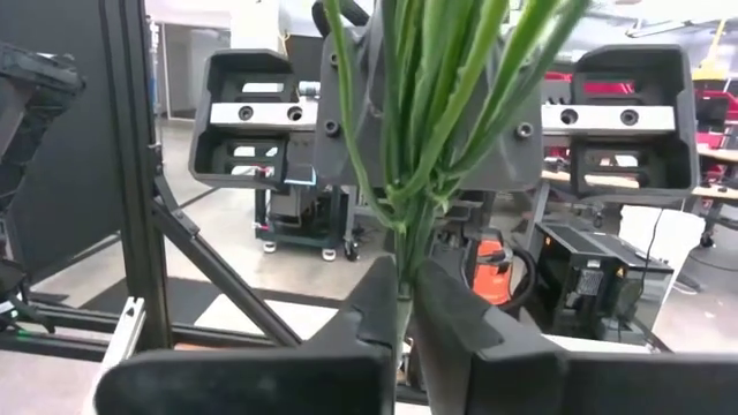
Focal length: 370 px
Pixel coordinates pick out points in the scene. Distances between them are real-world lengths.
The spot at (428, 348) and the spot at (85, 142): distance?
2836 millimetres
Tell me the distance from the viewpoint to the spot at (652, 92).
136 millimetres
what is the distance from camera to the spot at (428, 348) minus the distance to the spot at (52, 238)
-2019 millimetres
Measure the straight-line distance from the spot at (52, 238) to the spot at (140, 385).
2743 millimetres
